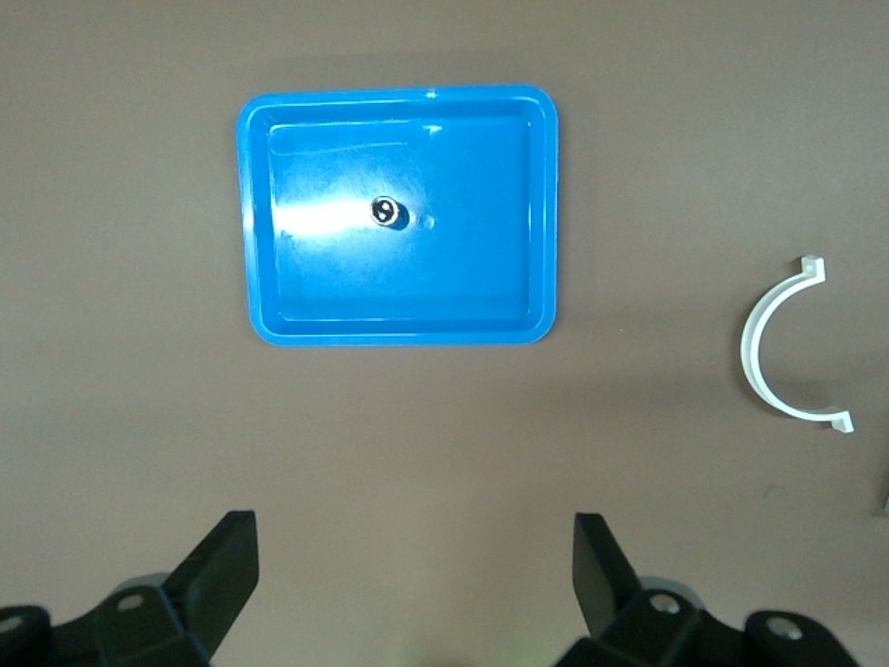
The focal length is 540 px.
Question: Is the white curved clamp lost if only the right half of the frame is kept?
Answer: no

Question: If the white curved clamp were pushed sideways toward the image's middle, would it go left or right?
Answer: left

